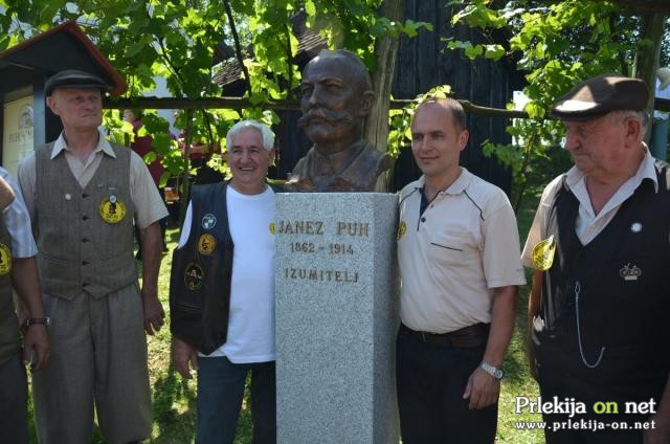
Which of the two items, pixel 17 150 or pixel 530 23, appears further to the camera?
pixel 530 23

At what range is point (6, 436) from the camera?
8.58 feet

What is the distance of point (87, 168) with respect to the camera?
314 cm

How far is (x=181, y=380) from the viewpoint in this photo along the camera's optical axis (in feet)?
16.7

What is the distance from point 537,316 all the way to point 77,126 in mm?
2388

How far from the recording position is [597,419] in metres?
2.25

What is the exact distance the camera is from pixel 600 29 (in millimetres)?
5047

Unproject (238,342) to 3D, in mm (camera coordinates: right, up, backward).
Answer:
(-450, -562, -2844)

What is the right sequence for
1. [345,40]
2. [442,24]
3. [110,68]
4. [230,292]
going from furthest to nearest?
[442,24]
[345,40]
[110,68]
[230,292]

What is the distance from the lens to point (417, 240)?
105 inches

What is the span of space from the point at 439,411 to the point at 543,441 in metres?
1.89

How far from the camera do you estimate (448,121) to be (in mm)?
2623

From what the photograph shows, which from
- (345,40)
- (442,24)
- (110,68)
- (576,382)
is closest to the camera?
(576,382)

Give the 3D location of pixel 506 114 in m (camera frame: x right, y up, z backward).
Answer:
(1.57, 0.99, -5.62)

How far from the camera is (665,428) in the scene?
2.07 metres

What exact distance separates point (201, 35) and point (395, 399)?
3300 millimetres

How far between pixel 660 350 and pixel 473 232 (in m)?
0.80

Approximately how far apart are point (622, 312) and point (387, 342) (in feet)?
3.61

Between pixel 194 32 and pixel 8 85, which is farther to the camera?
pixel 194 32

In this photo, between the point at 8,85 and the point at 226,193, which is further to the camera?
the point at 8,85

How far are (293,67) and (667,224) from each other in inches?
137

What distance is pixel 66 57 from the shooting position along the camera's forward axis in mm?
3402

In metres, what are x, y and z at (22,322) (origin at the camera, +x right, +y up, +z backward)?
(-1.55, -0.50, -3.04)
